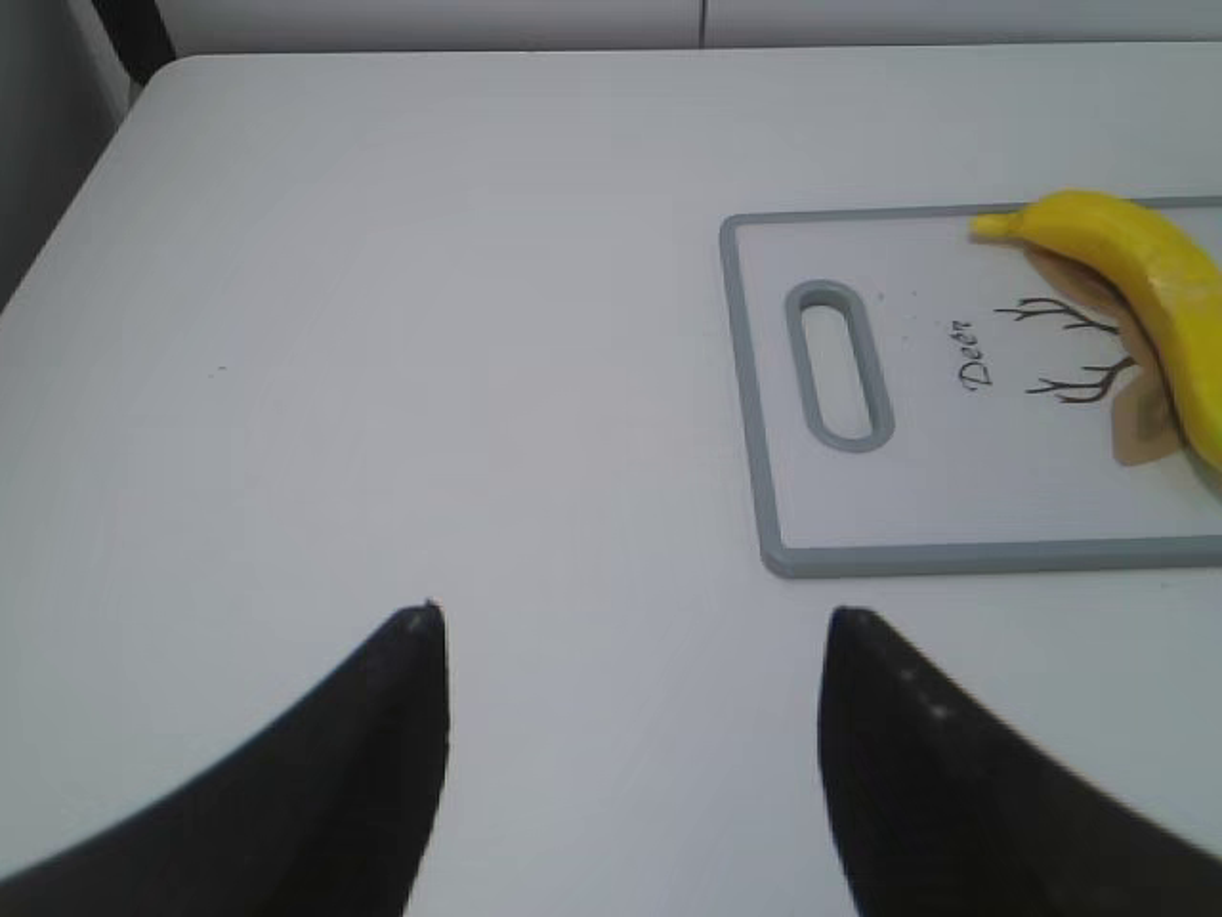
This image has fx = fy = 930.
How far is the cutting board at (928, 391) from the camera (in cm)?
43.1
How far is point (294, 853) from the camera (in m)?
0.070
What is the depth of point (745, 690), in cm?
35.9
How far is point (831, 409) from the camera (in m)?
0.441
